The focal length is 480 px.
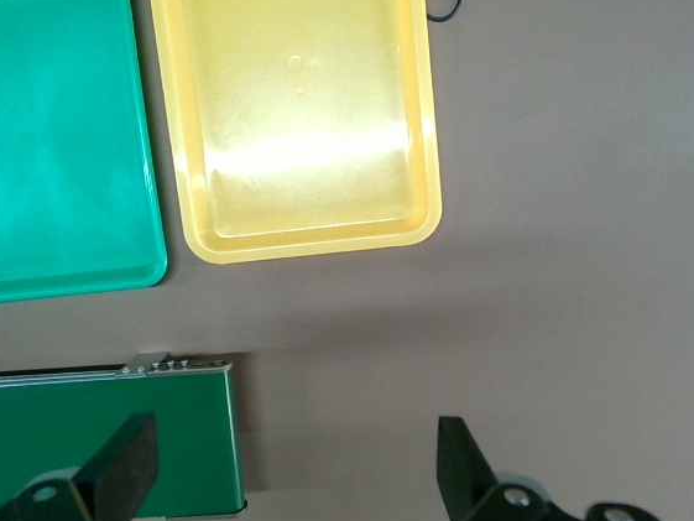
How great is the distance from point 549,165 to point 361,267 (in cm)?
22.6

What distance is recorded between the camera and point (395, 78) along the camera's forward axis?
1.617 feet

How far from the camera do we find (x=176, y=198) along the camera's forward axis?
50.6cm

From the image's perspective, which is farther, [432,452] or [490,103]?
[432,452]

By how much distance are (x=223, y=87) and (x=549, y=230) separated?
1.241 feet

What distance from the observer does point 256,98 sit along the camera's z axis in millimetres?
494

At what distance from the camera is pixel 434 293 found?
0.526 metres

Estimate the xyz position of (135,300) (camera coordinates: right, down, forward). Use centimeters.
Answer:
(-23.5, 4.4, 52.3)

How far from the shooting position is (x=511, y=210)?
51.4cm

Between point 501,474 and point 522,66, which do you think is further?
point 501,474

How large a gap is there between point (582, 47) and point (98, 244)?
55.2cm

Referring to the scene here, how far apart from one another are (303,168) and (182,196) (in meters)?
0.128

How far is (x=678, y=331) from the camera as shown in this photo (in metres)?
0.535

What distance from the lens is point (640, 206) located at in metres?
0.516

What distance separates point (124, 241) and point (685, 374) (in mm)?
639

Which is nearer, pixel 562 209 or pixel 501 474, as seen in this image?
pixel 562 209

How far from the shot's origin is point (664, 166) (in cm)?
51.0

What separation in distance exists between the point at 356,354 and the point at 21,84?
0.461 m

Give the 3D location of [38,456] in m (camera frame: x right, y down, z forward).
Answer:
(-0.311, 0.197, 0.472)

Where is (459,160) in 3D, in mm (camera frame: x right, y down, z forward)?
(118, -106, 506)

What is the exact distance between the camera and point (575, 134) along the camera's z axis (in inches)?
19.85
